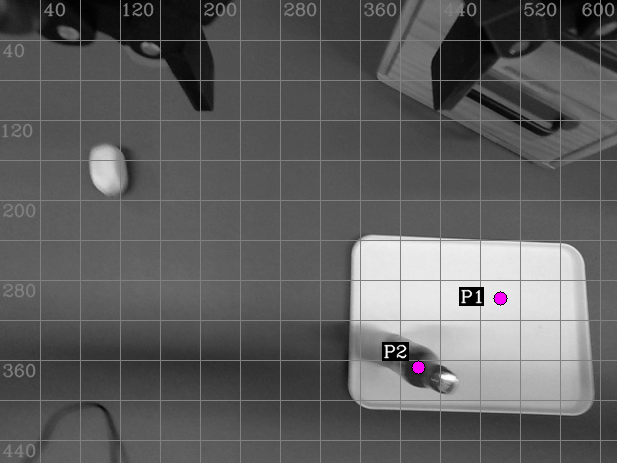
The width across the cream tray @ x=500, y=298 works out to 10 inches.
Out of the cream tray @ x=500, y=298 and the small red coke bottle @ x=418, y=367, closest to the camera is the small red coke bottle.
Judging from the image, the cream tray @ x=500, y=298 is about 15 inches long.
